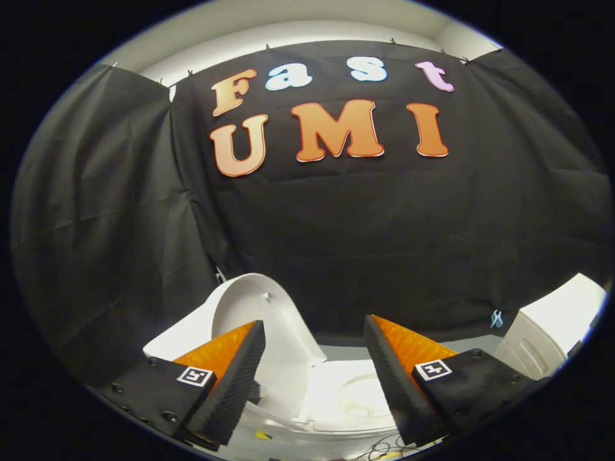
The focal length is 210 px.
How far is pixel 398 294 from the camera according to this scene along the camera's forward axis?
3.558 feet

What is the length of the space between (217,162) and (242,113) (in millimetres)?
409

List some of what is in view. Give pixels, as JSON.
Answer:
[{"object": "white plastic toilet lid", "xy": [266, 319]}]

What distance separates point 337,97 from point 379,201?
71.7cm

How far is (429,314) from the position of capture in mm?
1059

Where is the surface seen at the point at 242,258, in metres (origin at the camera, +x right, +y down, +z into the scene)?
(-0.439, 0.217, 1.355)

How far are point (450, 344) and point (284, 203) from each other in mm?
1577

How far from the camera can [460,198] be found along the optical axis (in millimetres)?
886

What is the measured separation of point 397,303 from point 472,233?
644 millimetres

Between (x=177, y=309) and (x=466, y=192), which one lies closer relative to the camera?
(x=466, y=192)

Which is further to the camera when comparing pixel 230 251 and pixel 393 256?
pixel 230 251

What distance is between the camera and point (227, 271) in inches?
55.13

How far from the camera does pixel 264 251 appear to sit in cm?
126.5

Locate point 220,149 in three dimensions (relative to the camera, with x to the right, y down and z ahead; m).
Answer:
(-0.563, -0.602, 1.177)

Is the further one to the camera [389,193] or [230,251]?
[230,251]

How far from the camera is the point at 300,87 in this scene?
3.196 feet

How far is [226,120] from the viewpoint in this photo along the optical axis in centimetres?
113.4

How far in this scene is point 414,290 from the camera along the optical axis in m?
1.050
